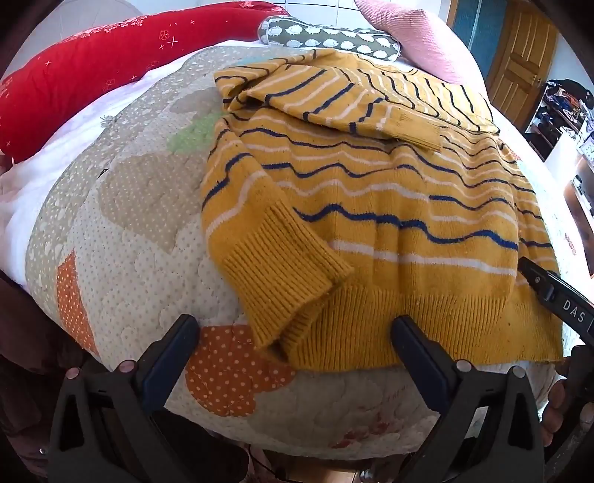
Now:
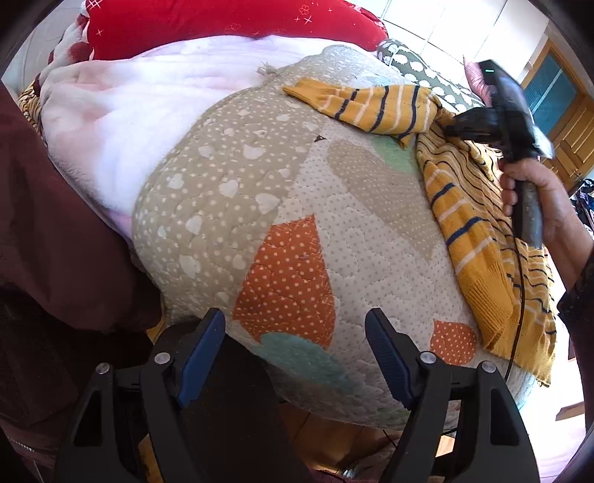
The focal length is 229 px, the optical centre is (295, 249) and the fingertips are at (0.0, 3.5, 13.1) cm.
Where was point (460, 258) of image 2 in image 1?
[207, 228]
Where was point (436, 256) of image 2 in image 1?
[184, 238]
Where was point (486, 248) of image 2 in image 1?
[250, 193]
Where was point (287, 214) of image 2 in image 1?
[64, 255]
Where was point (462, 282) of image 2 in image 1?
[217, 264]
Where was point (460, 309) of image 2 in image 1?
[231, 303]
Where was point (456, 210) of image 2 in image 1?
[219, 162]
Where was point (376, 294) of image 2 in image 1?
[109, 304]
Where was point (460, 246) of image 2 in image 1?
[211, 208]
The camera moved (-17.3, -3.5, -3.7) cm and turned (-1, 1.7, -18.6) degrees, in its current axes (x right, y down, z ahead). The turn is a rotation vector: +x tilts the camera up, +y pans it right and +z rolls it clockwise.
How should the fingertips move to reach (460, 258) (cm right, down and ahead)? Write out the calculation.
In image 1: (207, 228)
Lens distortion: too large to triangulate
Depth ≈ 14.8 cm
Right of the camera ≈ 13.3 cm
Down from the camera ≈ 0.7 cm
From the fingertips = (right, down, depth) − fingertips = (13.3, 0.7, 14.8) − (0.0, 3.5, 13.1) = (13.3, -2.8, 1.7) cm
Would the fingertips close on that exact spot? no
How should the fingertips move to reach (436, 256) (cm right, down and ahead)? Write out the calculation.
In image 1: (184, 238)
Lens distortion: too large to triangulate
Depth ≈ 15.7 cm
Right of the camera ≈ 11.2 cm
Down from the camera ≈ 0.5 cm
From the fingertips = (right, down, depth) − fingertips = (11.2, 0.5, 15.7) − (0.0, 3.5, 13.1) = (11.2, -3.0, 2.6) cm
Would the fingertips close on that exact spot? no
